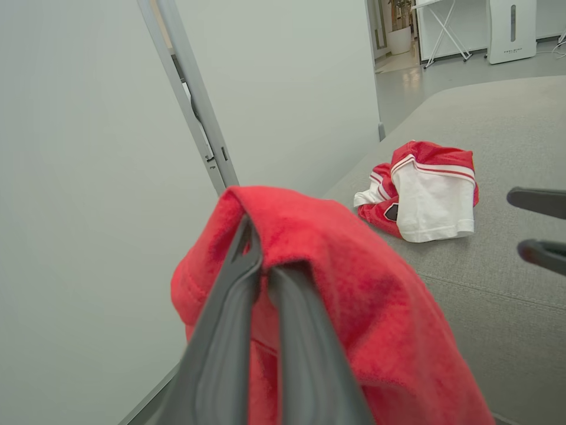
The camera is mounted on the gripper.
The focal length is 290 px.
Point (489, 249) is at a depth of 42.3 cm.
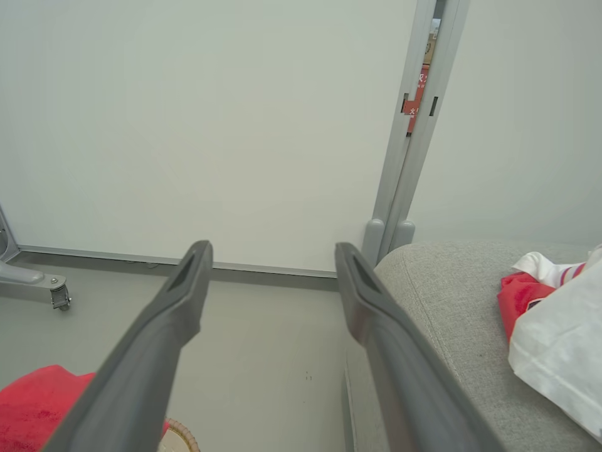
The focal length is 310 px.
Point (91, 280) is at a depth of 77.5 cm.
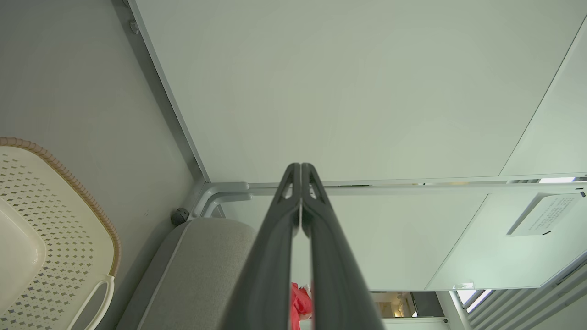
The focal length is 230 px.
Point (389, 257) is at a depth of 120.2 cm.
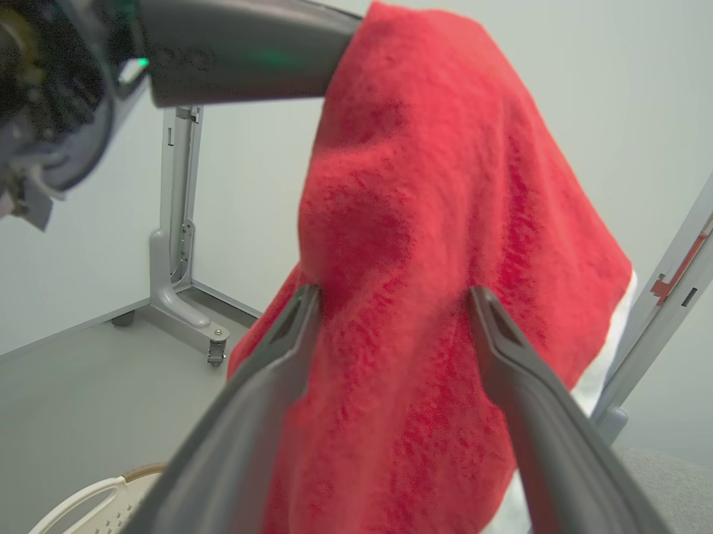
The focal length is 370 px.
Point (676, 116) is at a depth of 49.8 cm.
